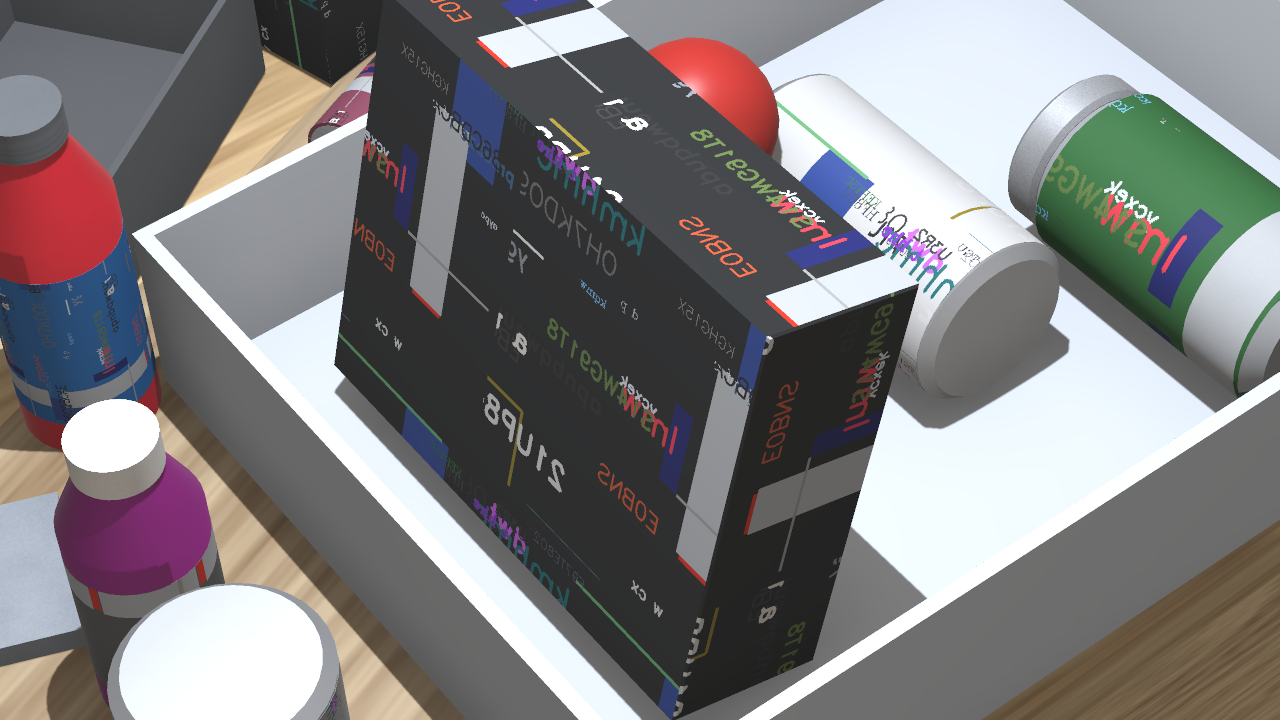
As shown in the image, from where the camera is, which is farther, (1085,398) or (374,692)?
(1085,398)

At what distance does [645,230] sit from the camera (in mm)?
887

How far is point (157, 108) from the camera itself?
1.108m

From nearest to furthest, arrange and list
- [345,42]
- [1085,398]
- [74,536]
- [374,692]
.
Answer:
[74,536] < [374,692] < [1085,398] < [345,42]

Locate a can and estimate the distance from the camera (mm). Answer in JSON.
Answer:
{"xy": [926, 233], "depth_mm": 1027}

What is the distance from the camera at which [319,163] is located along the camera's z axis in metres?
1.061

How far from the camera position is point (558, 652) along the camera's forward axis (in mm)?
990

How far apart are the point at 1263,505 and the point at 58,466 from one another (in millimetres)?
423

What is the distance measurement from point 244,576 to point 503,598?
91 millimetres

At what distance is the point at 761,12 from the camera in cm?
116.6

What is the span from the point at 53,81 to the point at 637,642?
0.395 m

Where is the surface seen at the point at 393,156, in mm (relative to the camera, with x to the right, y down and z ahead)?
(-82, -68, 991)

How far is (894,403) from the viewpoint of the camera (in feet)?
3.479

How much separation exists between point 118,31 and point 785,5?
10.72 inches

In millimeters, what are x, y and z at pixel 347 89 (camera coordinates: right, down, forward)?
(-113, -105, 1147)

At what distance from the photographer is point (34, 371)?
1.035 meters

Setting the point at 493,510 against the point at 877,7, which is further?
the point at 877,7

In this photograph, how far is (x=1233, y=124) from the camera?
1152 mm
